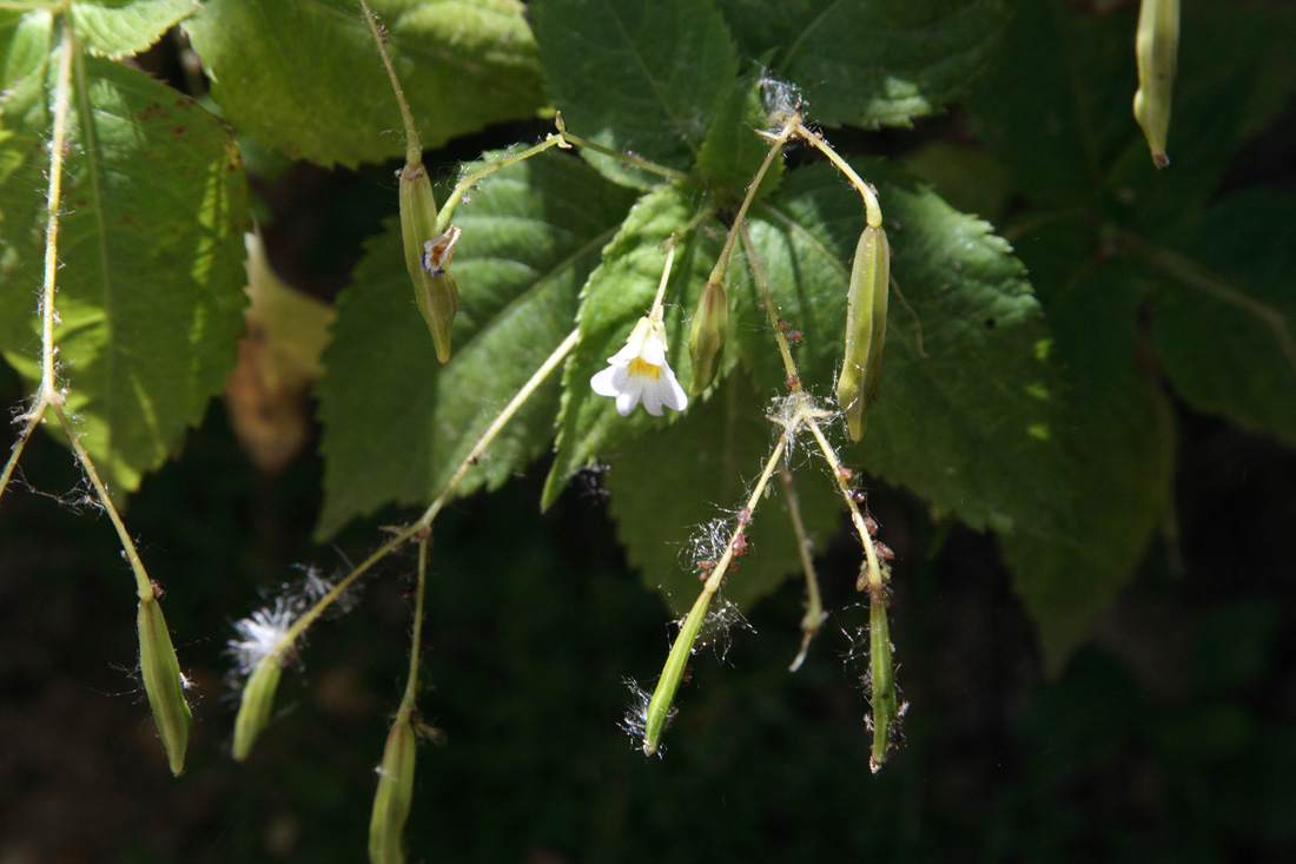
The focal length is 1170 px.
From the camera's point of view, which is nearer: the white flower @ x=642, y=373 or the sunlit leaf @ x=490, y=343? the white flower
From the camera's point of view, which is nearer: the hairy stem @ x=435, y=503 or the green leaf @ x=1097, y=442? the hairy stem
How much is the width of the green seed pod @ x=864, y=330 in mm? 3mm
I'd like to know the width of the hairy stem @ x=435, y=503. [mm] 1mm
I'm curious how wide the sunlit leaf @ x=490, y=343 is. [mm] 29mm
What width must the gripper clear to close on the slender green stem @ x=53, y=221 in mm? 1mm
